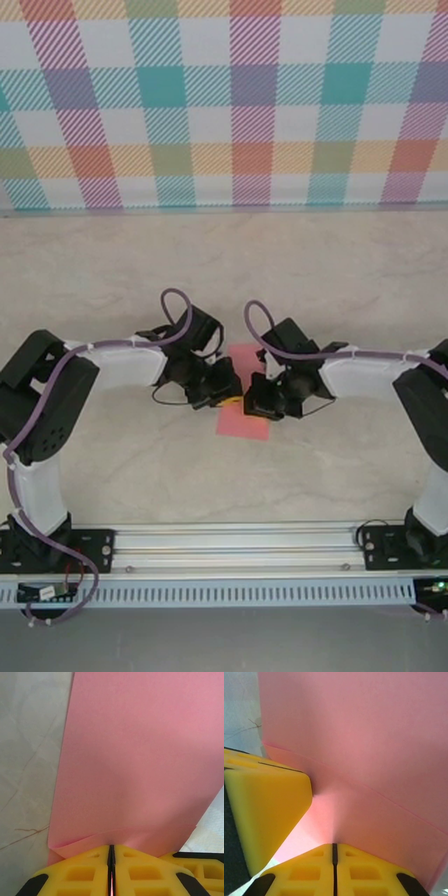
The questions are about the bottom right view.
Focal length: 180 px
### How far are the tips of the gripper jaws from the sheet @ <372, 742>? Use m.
0.059

